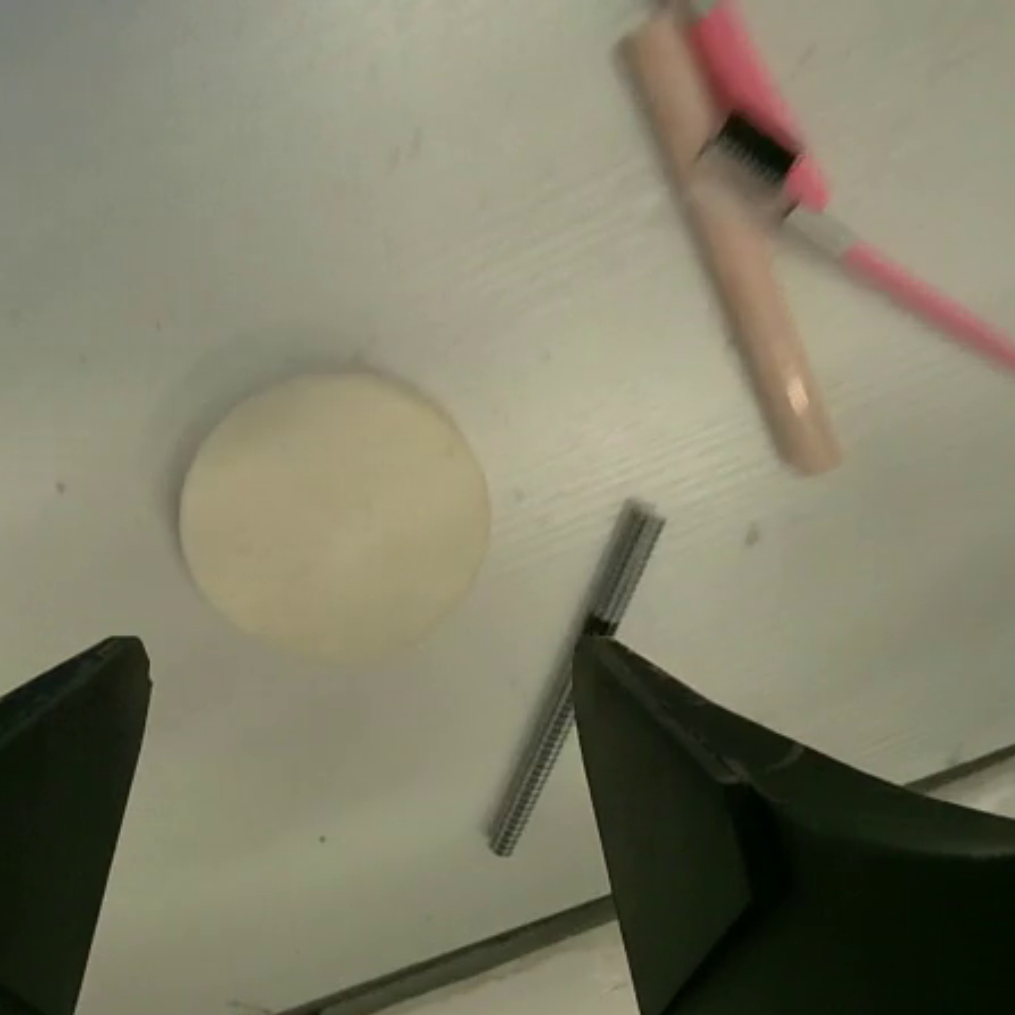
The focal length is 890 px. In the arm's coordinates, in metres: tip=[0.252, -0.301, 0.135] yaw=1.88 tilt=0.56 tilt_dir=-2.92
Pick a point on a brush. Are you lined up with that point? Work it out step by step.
Brush: pixel (761, 157)
Going straight down, the gripper lands at: (346, 489)
Offset right in the image ≈ 0.104 m
Offset up in the image ≈ 0.085 m
Image right, in the arm's axes = (cos(yaw), sin(yaw)) = (cos(1.88), sin(1.88)) = (-0.304, 0.953)
Image up, in the arm's axes = (-sin(yaw), cos(yaw)) = (-0.953, -0.304)
Move = offset right · image right + offset up · image up = 0.104 · (-0.304, 0.953) + 0.085 · (-0.953, -0.304) = (-0.113, 0.073) m
Target = tip + move = (0.252, -0.301) + (-0.113, 0.073) = (0.139, -0.228) m
Length of the move = √((-0.113)² + 0.073²) = 0.135 m
Lined up (within 0.02 m)? 0.135 ≥ 0.02, so no
